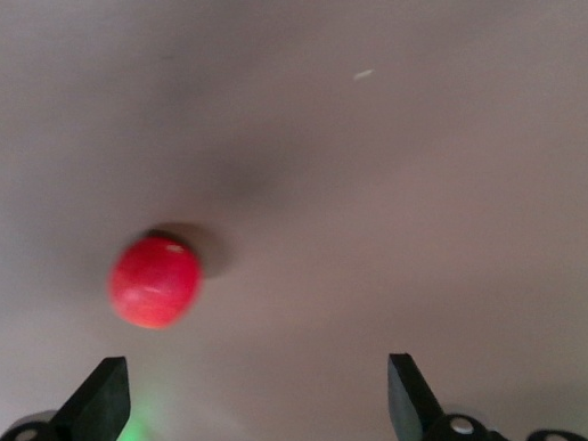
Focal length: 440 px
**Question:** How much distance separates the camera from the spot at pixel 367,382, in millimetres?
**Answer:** I'd say 536 millimetres.

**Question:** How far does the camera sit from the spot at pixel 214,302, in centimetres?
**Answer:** I'd estimate 45.6 centimetres.

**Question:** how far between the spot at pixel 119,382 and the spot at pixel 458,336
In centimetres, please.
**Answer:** It comes to 39.1 centimetres.

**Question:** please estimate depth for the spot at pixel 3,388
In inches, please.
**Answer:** Approximately 25.6 inches.

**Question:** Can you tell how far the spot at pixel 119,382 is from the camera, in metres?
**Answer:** Close to 0.143 metres.

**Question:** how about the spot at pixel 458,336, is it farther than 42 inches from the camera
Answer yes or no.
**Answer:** No.

